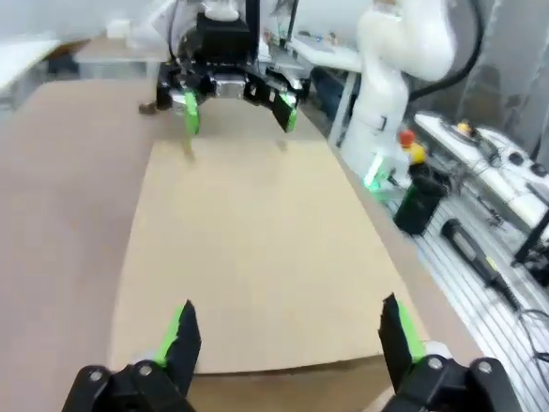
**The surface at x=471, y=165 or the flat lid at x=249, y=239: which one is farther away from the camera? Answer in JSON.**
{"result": "surface at x=471, y=165"}

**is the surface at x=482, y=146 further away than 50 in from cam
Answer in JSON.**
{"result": false}

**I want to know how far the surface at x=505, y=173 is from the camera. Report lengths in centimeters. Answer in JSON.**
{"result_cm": 85.5}

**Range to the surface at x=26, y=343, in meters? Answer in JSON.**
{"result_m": 0.211}

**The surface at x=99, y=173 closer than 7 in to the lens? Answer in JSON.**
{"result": false}

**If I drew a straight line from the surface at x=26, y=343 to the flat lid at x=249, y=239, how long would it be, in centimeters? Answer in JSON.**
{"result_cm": 20.8}

